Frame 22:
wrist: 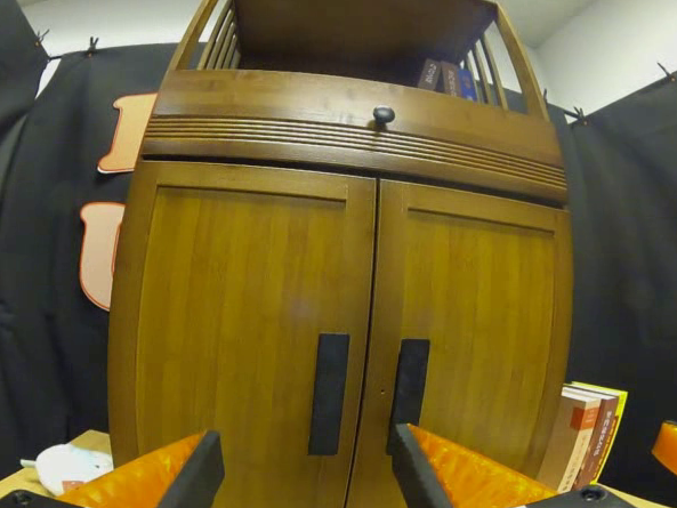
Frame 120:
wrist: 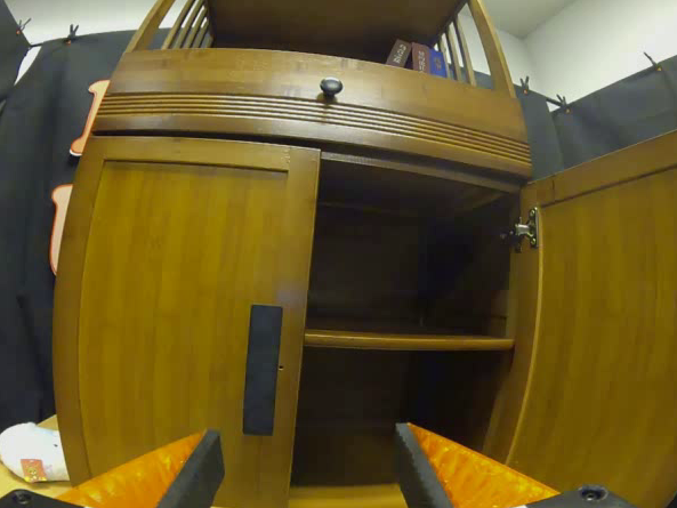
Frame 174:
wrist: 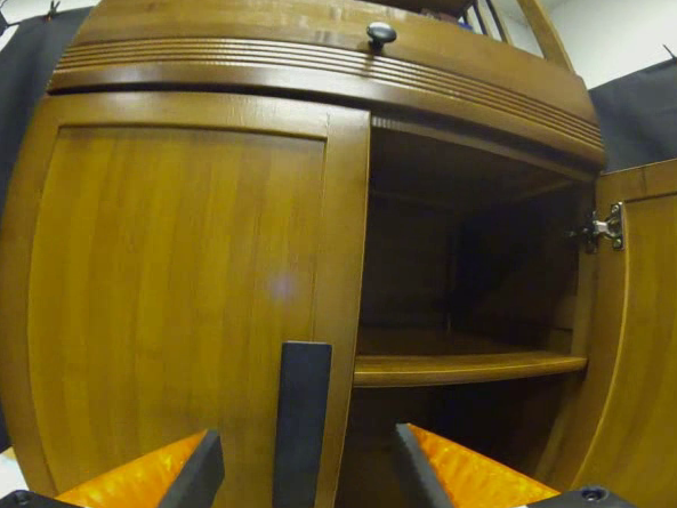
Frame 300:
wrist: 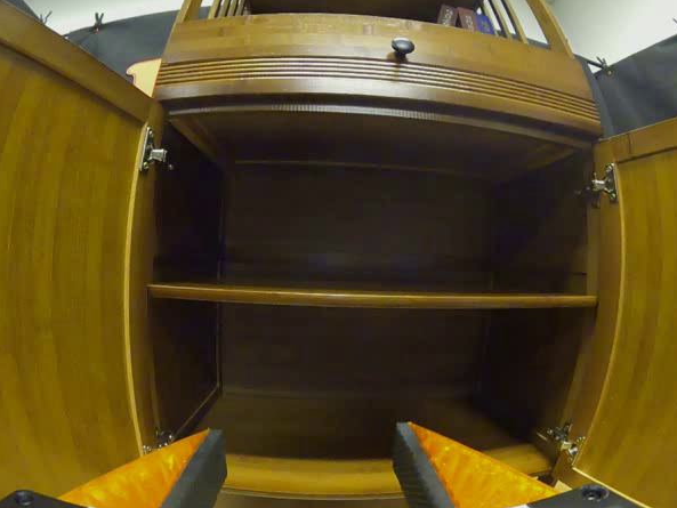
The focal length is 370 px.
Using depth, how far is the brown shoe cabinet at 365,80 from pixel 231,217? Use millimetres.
425 mm
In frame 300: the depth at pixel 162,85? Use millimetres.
344 mm
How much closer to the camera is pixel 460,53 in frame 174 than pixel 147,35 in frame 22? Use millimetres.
625 mm
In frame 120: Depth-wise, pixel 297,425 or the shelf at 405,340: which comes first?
The shelf at 405,340
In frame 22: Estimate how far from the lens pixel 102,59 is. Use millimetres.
866 mm
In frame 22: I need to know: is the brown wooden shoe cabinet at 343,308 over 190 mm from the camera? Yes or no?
Yes
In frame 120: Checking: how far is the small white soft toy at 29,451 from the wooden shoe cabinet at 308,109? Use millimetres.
684 mm
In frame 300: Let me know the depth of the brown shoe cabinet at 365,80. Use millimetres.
354 mm
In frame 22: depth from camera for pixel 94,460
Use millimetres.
400 mm
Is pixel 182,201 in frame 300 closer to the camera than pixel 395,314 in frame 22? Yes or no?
No
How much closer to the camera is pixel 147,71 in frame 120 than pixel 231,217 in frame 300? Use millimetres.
317 mm
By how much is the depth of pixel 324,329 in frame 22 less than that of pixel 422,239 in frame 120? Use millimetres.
382 mm
